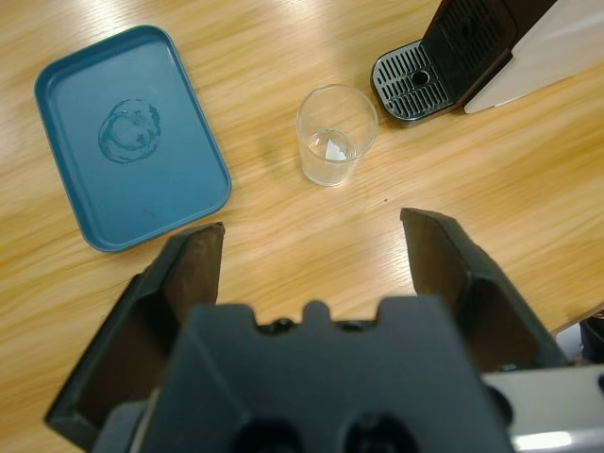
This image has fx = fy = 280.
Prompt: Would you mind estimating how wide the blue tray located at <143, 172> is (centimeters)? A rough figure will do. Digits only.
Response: 17

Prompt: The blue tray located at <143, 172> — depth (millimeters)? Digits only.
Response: 320

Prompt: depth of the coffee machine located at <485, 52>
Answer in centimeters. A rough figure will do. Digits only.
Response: 25

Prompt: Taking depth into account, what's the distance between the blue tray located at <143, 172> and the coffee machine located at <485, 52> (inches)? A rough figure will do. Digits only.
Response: 14

